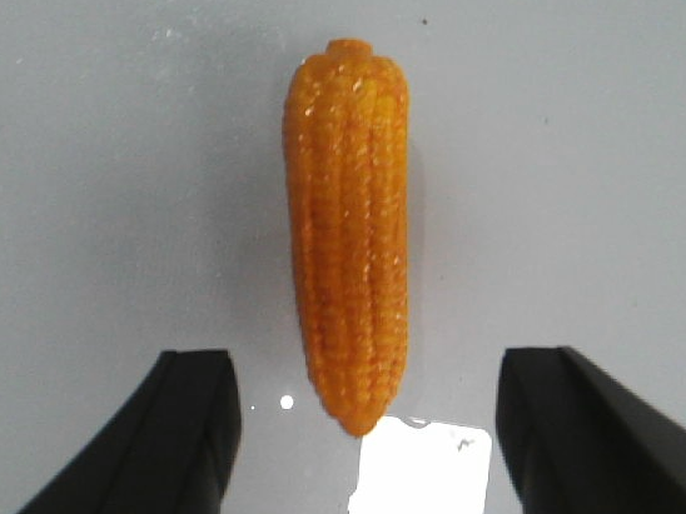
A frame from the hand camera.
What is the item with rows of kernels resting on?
It is resting on a plain, smooth grey surface.
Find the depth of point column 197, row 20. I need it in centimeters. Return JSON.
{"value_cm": 24.6}
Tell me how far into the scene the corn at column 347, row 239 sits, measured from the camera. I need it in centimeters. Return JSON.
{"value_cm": 20.7}
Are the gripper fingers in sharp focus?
No, the dark fingers at the bottom look blurry.
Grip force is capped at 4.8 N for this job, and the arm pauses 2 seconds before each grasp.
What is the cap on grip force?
4.8 N
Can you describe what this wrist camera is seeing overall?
An orange ear of corn, probably a toy, lies on a plain grey surface. Two dark, blurry gripper fingers reach in from the bottom corners, and a bright white patch with rounded corners shows at the bottom edge between them.
